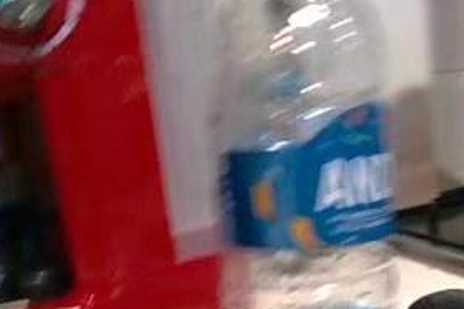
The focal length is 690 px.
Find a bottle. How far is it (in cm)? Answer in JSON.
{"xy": [308, 273], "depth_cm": 22.8}
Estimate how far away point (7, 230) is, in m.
0.542
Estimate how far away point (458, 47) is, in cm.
52.2
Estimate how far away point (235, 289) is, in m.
0.245
